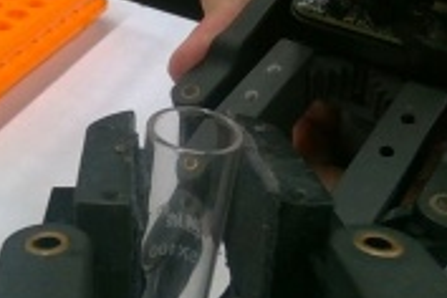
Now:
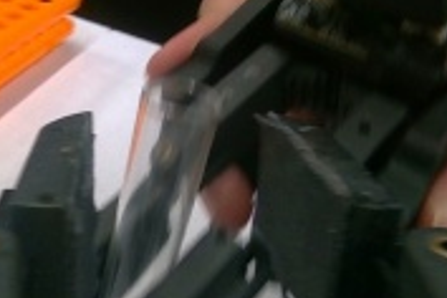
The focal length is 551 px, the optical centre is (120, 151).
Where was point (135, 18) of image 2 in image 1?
out of view
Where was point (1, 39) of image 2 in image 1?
[40, 16]
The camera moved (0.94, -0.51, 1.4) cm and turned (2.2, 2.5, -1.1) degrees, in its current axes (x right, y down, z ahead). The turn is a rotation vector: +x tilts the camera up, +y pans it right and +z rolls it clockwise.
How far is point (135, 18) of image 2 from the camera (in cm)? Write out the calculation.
Same point in image 1: out of view, so can't triangulate
Depth ≈ 108.1 cm
